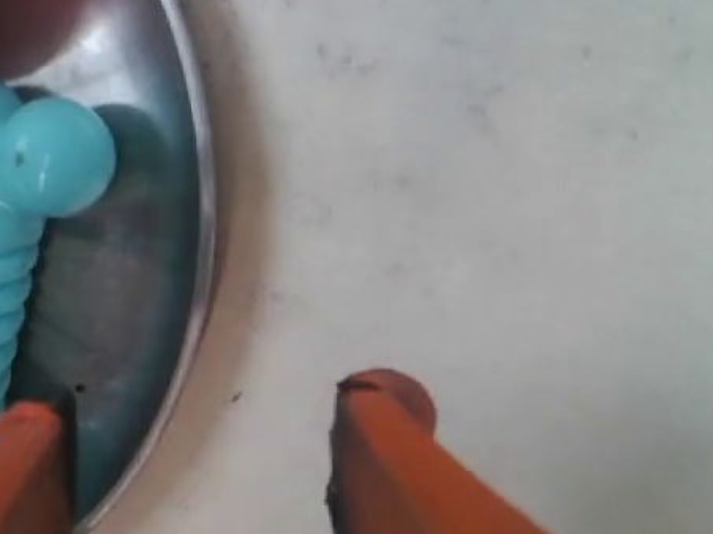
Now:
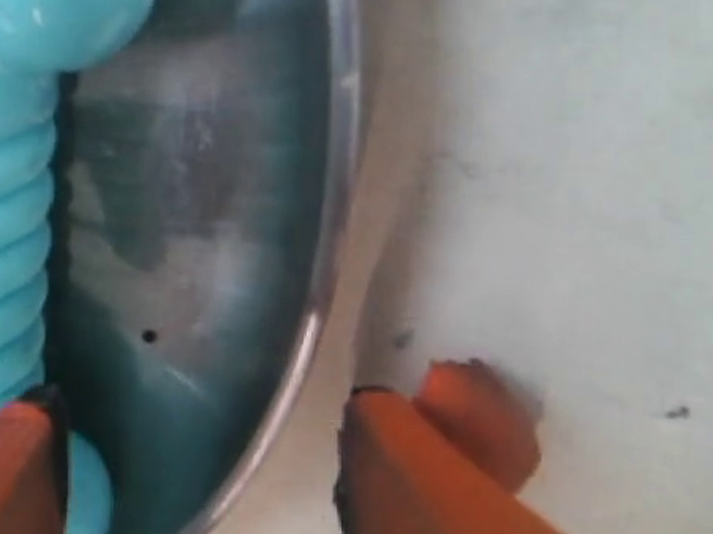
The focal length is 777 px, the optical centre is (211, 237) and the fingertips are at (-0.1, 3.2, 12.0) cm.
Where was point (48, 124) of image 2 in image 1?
[34, 246]
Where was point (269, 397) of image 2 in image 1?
[150, 425]
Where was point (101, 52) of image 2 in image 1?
[74, 209]
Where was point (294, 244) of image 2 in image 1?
[173, 331]
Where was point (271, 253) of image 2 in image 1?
[159, 339]
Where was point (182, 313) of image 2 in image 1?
[102, 373]
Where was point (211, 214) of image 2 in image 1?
[126, 310]
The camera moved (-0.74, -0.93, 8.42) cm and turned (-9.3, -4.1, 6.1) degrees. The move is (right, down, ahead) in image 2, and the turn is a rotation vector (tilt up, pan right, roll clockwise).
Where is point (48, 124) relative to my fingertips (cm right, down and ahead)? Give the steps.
Same point in image 1: (34, 246)
Lens distortion: small
Without the rotation = (34, 246) rotated by (9.3, 4.1, -6.1) degrees = (86, 136)
Shift in x = 86 - 48 = 38 px
Pixels from centre = 86 - 211 = -125 px
Depth = (focal length * move right - pixels from centre * move ahead) / shift = (777 * (-0.74) - (-125) * 8.42) / 38 = (-574.98 - (-1052.5)) / 38 = 477.52 / 38 = 12.6 cm
Right of the camera = (x - centre x) * depth / focal length = (48 - 211) * 12.6 / 777 = -2.6 cm
Down from the camera = (y - centre y) * depth / focal length = (124 - 237) * 12.6 / 777 = -1.8 cm
Offset = (right, down, depth) - fingertips = (-2.6, -1.8, 12.6) - (-0.1, 3.2, 12.0) = (-2.5, -5.0, 0.6) cm
Between the fingers? no
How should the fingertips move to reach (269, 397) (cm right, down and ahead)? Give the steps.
Same point in image 1: (150, 425)
Lens distortion: small
Without the rotation = (150, 425) rotated by (9.3, 4.1, -6.1) degrees = (220, 298)
Shift in y = 298 - 397 = -99 px
Pixels from centre = 298 - 237 = 61 px
Depth = (focal length * move down - pixels from centre * move ahead) / shift = (777 * (-0.93) - 61 * 8.42) / (-99) = (-722.61 - 513.62) / (-99) = -1236.23 / (-99) = 12.5 cm
Right of the camera = (x - centre x) * depth / focal length = (269 - 211) * 12.5 / 777 = 0.9 cm
Down from the camera = (y - centre y) * depth / focal length = (397 - 237) * 12.5 / 777 = 2.6 cm
Offset = (right, down, depth) - fingertips = (0.9, 2.6, 12.5) - (-0.1, 3.2, 12.0) = (1.0, -0.6, 0.5) cm
Between the fingers? maybe
